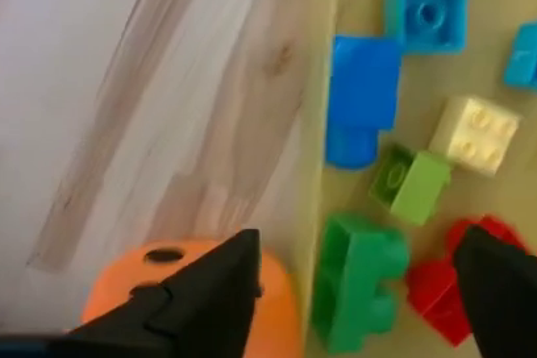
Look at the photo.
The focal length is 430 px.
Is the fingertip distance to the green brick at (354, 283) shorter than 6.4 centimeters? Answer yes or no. no
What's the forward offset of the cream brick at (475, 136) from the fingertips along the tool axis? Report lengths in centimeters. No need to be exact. 11 centimeters
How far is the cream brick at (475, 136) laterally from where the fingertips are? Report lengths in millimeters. 68 millimeters right
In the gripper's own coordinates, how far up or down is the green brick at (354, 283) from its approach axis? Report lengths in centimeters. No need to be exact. 7 centimeters down
